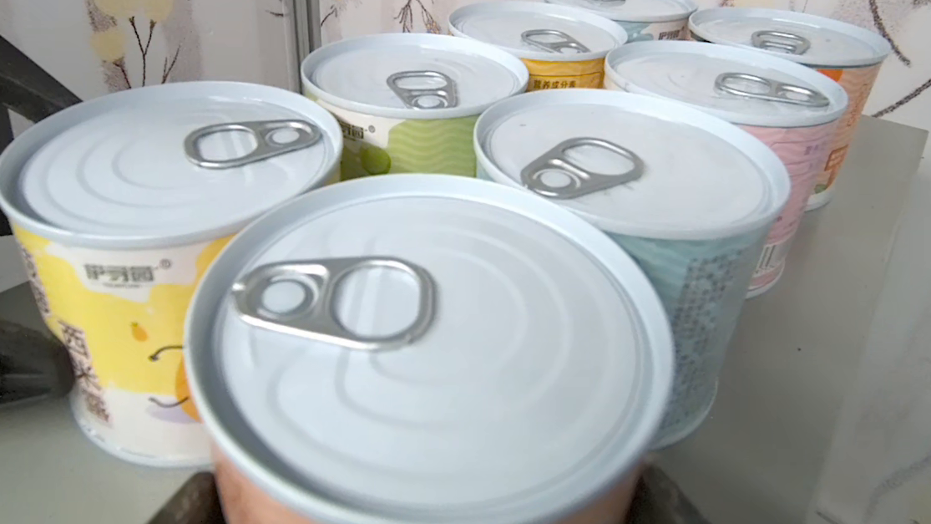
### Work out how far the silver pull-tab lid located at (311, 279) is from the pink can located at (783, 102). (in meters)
~0.161 m

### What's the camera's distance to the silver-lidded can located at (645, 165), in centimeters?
~14.1 cm

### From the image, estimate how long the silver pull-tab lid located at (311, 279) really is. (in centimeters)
~3.1 cm

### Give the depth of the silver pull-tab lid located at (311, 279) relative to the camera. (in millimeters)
~96 mm

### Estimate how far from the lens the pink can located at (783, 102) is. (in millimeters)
~179 mm

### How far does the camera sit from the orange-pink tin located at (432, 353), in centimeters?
~8.3 cm

